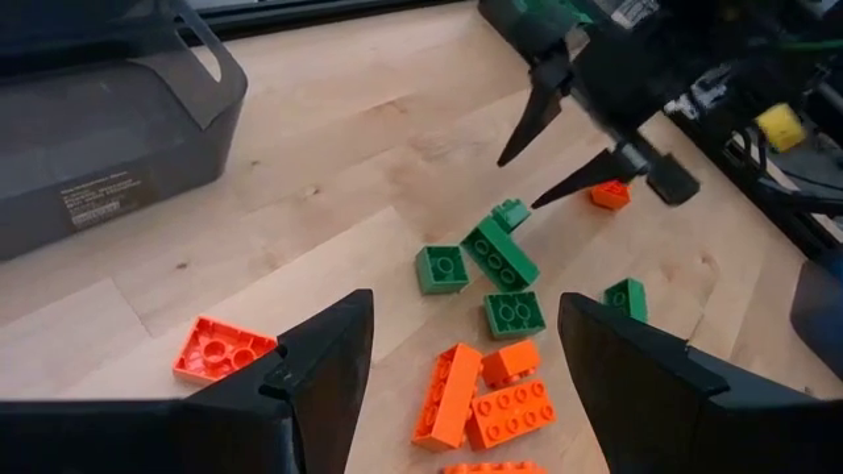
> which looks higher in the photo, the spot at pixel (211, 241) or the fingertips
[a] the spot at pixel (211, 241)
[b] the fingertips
a
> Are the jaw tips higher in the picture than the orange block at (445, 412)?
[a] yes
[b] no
a
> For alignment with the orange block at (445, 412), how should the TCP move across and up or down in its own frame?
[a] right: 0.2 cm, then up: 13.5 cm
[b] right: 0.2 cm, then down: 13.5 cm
b
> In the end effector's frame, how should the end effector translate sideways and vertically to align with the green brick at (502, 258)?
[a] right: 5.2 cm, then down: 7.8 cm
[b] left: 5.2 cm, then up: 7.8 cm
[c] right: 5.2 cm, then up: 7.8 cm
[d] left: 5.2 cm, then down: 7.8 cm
a
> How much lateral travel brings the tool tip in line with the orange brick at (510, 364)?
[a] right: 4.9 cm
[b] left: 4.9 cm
a
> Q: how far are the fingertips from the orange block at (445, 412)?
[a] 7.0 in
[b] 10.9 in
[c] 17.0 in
a
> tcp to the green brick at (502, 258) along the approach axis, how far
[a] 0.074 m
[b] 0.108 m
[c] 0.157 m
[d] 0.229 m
d
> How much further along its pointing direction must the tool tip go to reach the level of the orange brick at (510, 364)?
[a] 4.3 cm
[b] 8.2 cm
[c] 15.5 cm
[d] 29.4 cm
c
